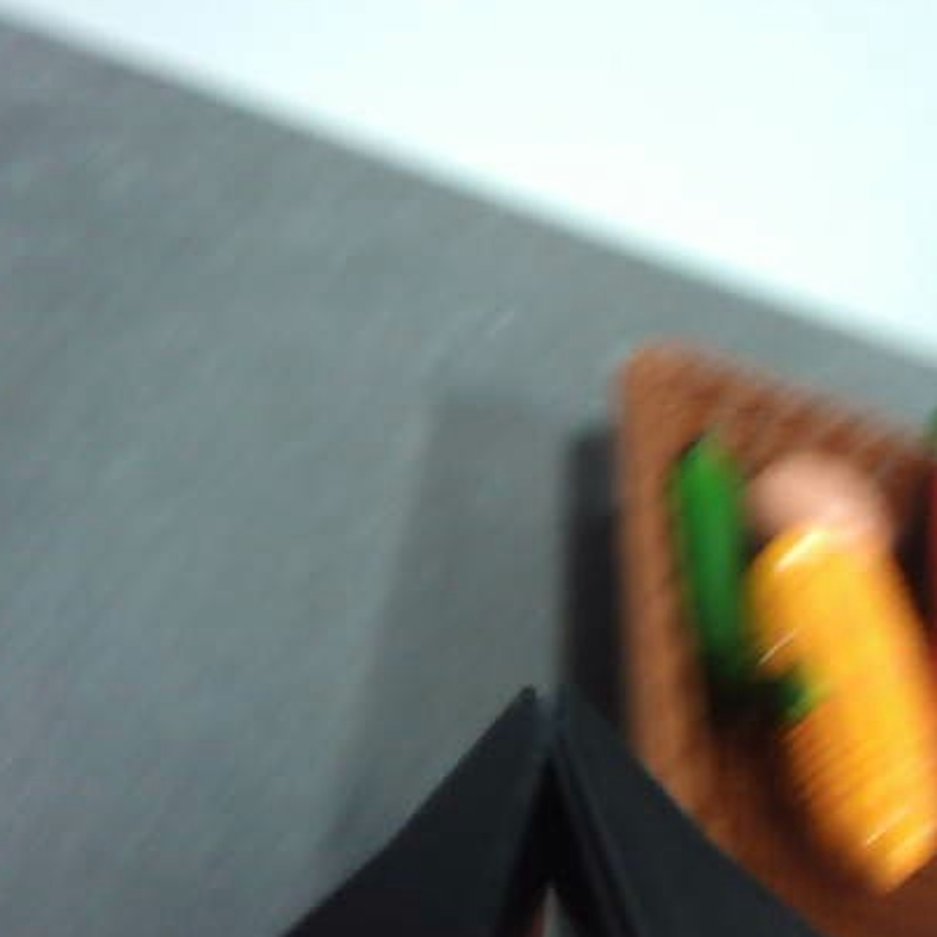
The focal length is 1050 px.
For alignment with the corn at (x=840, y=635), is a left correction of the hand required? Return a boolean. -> False
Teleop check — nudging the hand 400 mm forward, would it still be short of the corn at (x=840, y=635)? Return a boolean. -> False
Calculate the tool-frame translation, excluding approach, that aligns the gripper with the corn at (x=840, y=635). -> Right by 90 mm, down by 96 mm
